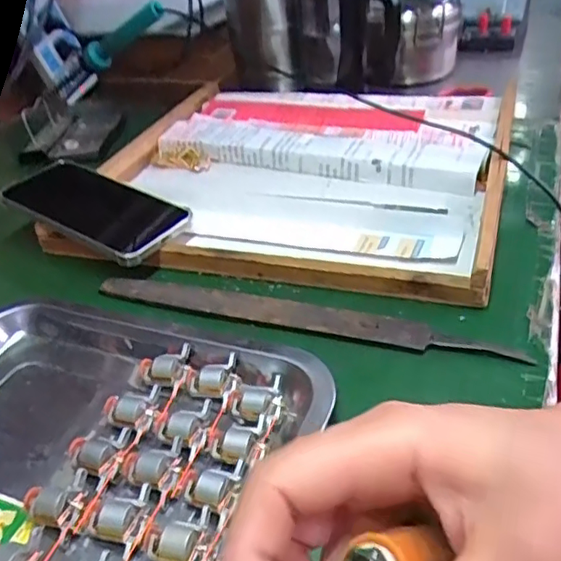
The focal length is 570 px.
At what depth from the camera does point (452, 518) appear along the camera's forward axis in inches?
5.94

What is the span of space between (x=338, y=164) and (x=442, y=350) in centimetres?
24.9

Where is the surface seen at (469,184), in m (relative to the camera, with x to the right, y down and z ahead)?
(0.161, -0.082, 0.489)

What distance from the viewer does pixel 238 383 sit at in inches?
13.16

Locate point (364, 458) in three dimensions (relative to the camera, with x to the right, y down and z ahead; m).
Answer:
(0.022, 0.047, 0.152)

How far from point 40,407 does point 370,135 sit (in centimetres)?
39.1

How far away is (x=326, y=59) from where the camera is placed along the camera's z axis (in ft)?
2.487

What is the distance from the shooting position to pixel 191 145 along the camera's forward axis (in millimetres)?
608

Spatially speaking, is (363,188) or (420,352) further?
(363,188)

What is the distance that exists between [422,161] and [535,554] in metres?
0.415

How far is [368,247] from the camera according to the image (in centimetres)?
45.4

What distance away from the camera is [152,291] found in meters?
0.427

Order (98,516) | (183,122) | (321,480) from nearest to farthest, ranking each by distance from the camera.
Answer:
(321,480) < (98,516) < (183,122)

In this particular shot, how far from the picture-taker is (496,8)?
1.122 meters

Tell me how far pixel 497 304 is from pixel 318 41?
49.1 centimetres

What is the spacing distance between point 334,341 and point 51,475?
0.180 metres

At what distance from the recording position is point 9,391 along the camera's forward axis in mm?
365

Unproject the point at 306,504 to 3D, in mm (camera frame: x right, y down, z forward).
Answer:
(7, 59, 151)

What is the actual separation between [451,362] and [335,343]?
0.235 ft

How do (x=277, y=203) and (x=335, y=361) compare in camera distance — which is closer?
(x=335, y=361)

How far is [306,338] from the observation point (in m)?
0.372

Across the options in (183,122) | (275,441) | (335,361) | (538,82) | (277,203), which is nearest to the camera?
(275,441)

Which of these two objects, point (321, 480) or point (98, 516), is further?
point (98, 516)
